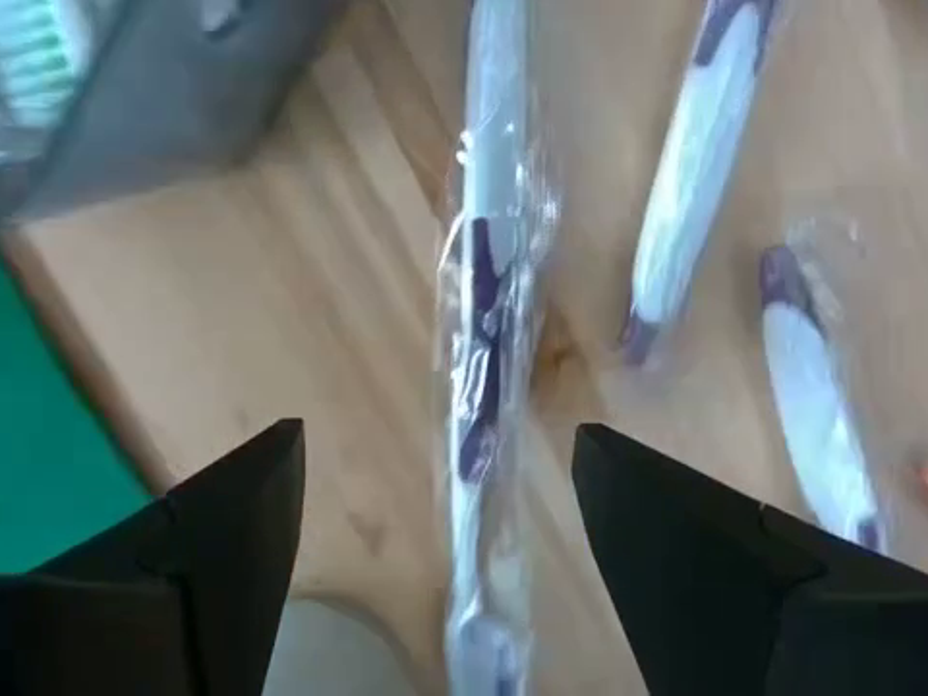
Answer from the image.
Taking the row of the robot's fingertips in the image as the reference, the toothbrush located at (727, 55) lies above it.
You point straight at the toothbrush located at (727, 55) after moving 2.2 in right and 2.7 in up.
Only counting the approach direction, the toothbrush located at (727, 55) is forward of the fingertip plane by 1.4 in.
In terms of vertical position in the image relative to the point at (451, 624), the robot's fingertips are further up.
